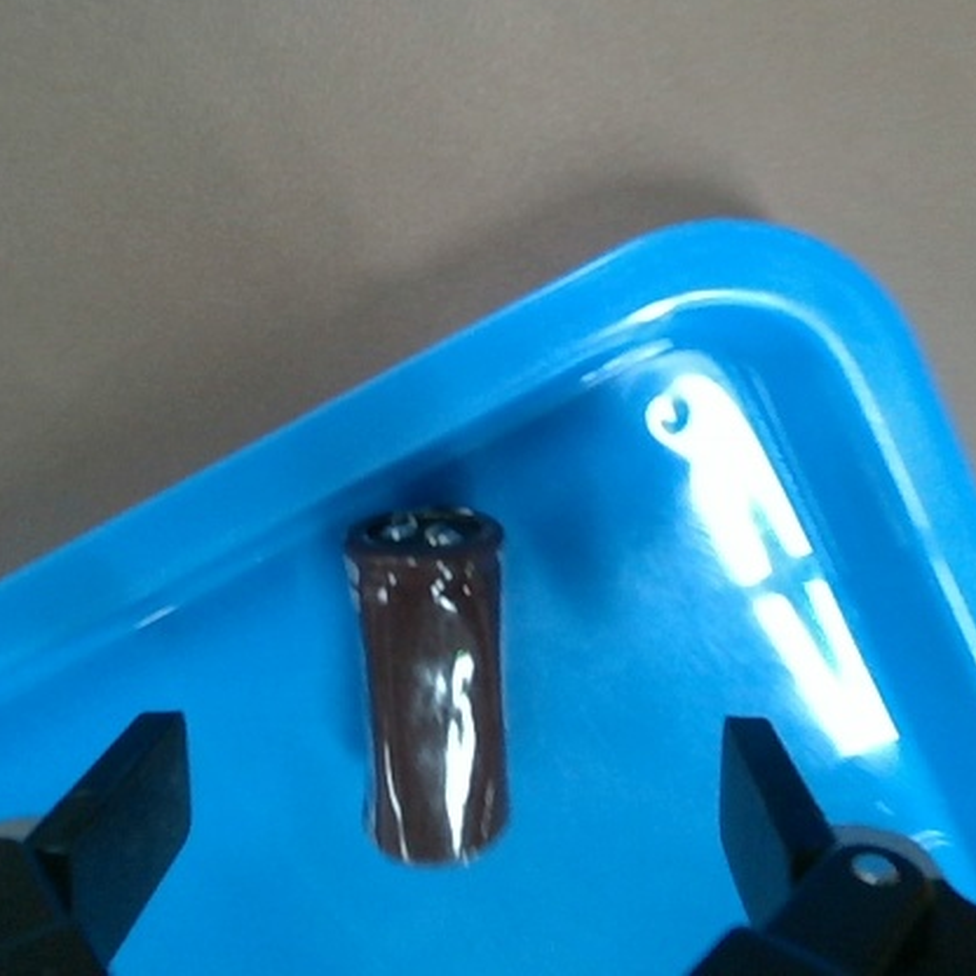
**wondering how long the capacitor at [430, 681] is
Measure in centimeters.**
Approximately 6.6 centimeters

**Do you know how wide the capacitor at [430, 681] is in centimeters?**
Approximately 2.4 centimeters

**How far from the camera would you say the capacitor at [430, 681] is in centimeters?**
Approximately 16.2 centimeters

